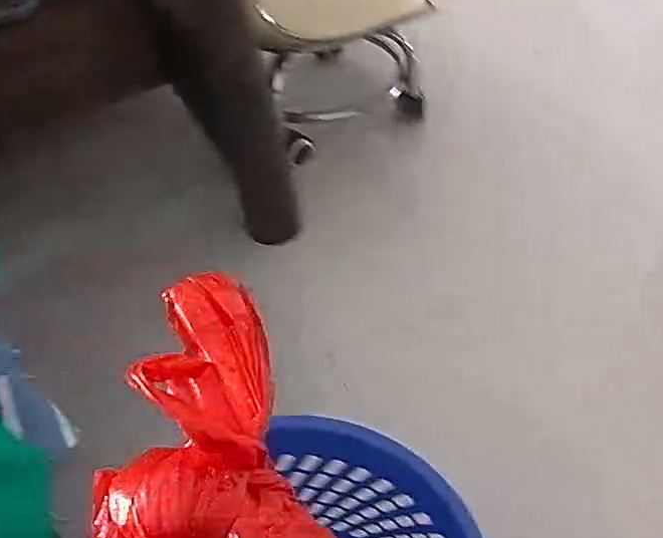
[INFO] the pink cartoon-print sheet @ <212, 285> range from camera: Not found.
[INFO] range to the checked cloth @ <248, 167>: Not found.
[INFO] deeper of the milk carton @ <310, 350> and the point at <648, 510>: No milk carton in this image.
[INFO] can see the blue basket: Yes.
